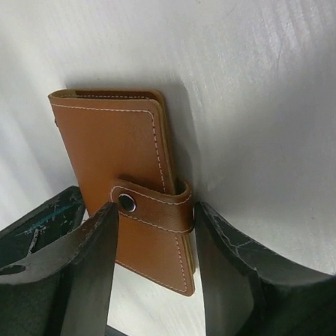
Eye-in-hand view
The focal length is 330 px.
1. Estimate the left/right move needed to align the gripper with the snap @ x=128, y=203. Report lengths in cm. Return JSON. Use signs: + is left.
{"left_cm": 1.4}
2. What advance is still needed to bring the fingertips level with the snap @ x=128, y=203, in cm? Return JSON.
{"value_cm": 0.7}
